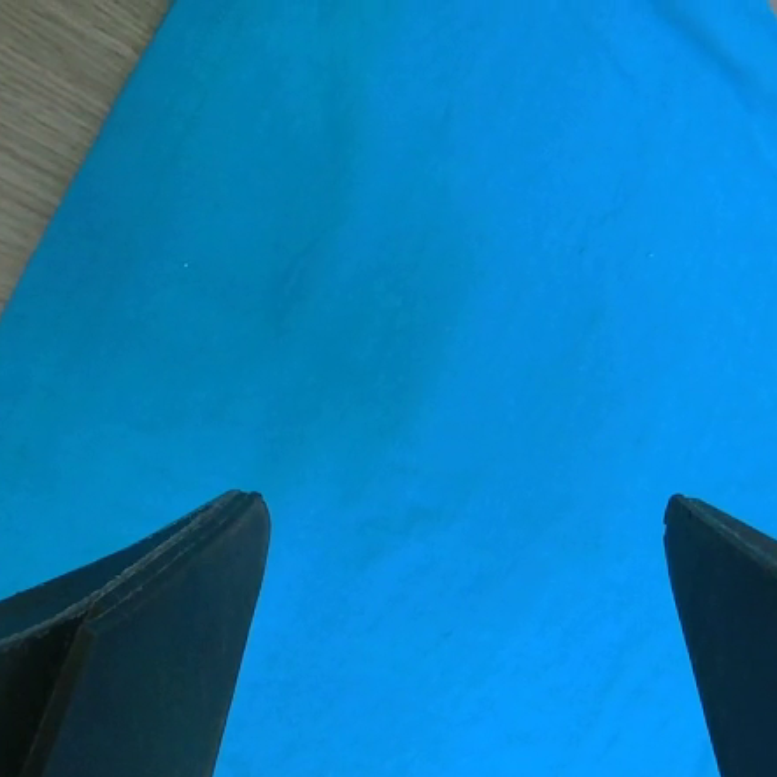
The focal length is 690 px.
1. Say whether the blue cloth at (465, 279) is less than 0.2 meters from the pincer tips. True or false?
True.
